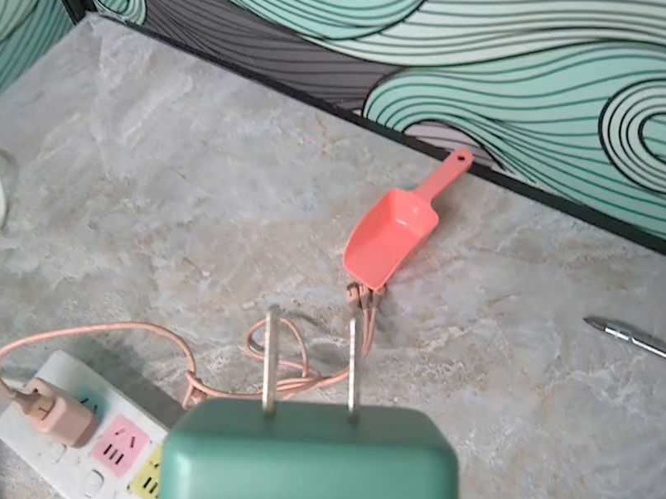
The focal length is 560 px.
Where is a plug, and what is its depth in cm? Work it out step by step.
Location: (53, 406)
Opposite edges: (17, 393), (92, 431)
Size in the image = √((92 - 17)² + (431 - 393)²) = 84 px
True size ≈ 6.2 cm
Depth = focal length · true size / size in the image = 560 · 6.2 / 84 = 41.3 cm
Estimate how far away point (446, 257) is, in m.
0.488
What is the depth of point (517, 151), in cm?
52.0
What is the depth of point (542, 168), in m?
0.516
